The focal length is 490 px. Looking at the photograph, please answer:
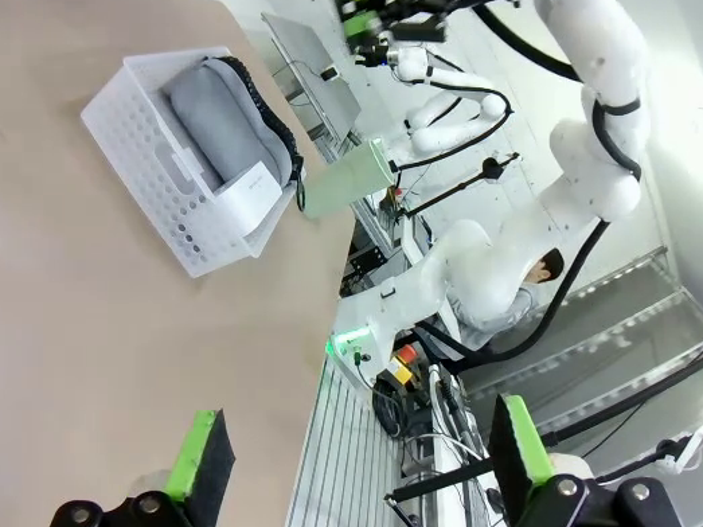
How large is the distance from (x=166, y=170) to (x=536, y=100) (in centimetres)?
343.2

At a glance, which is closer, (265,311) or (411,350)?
(265,311)

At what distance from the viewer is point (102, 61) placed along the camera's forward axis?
1.489 feet

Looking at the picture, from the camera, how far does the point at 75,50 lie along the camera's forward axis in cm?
41.5

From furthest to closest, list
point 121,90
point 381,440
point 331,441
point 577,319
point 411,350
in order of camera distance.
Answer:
point 577,319, point 411,350, point 381,440, point 331,441, point 121,90

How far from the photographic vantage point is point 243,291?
53.3 centimetres

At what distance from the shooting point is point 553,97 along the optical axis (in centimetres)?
323.1

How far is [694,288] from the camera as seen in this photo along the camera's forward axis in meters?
3.353

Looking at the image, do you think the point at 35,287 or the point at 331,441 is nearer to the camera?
the point at 35,287

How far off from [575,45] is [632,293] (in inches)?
151.18

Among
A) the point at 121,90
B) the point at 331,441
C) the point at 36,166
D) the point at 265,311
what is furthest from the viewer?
the point at 331,441

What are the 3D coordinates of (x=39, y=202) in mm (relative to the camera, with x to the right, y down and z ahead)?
(-230, -46, 308)

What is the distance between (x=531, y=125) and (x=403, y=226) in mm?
1625

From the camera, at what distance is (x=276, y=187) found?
1.789 feet

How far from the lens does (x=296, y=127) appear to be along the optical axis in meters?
1.043

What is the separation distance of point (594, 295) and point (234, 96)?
13.080 feet

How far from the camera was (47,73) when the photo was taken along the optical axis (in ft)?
1.187

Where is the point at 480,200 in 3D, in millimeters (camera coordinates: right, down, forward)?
(1016, -489, 3724)

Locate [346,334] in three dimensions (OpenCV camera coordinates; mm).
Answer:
(-11, 150, 1028)

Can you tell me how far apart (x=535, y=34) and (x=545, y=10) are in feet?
10.159

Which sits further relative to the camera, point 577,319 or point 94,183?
point 577,319

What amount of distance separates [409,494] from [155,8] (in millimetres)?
858

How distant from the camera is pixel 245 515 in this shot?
36.4 cm
